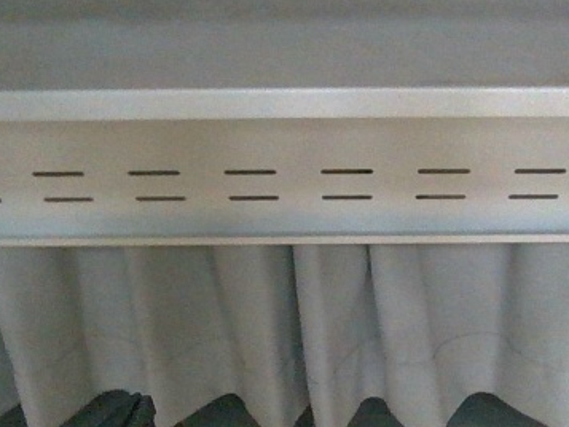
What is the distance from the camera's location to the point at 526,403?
0.702m

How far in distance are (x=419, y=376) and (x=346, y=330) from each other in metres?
0.099

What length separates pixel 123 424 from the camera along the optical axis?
8.9 cm

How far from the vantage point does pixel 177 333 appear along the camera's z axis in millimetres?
756

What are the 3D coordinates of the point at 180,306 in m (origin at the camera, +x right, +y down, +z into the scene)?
(-0.120, 0.109, 0.745)

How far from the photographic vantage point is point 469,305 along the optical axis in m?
0.728

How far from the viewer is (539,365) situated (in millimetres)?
684

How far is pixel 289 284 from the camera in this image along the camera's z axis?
2.345ft

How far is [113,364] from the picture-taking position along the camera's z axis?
2.694 ft

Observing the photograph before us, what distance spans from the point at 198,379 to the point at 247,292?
0.554 ft

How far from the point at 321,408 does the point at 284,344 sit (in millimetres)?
91

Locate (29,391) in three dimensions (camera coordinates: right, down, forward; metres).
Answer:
(-0.297, 0.208, 0.750)

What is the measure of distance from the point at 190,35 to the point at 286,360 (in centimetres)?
39.6

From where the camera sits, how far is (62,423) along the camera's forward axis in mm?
810

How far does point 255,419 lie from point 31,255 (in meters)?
0.362

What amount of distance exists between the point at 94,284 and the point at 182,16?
0.376 meters

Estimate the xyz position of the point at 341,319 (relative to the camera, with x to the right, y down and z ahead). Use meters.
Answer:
(0.066, 0.121, 0.716)

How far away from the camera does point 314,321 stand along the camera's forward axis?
0.691 meters
